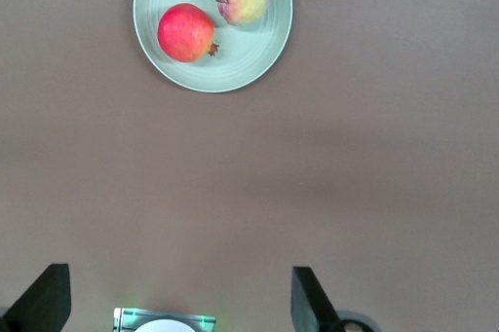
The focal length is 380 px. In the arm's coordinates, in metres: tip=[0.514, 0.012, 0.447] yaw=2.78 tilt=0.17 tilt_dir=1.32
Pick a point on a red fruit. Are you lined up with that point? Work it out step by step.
Red fruit: at (185, 31)
Going straight down, the gripper lands at: (193, 96)
Gap right in the image ≈ -0.008 m
Gap up in the image ≈ 0.100 m
Image right, in the arm's axes = (cos(yaw), sin(yaw)) = (cos(2.78), sin(2.78)) = (-0.935, 0.354)
Image up, in the arm's axes = (-sin(yaw), cos(yaw)) = (-0.354, -0.935)
Move = gap right · image right + gap up · image up = -0.008 · (-0.935, 0.354) + 0.100 · (-0.354, -0.935) = (-0.028, -0.096) m
New position = tip + move = (0.514, 0.012) + (-0.028, -0.096) = (0.486, -0.084) m
Distance to move = √((-0.028)² + (-0.096)²) = 0.100 m
Lined up (within 0.02 m)? 0.100 ≥ 0.02, so no
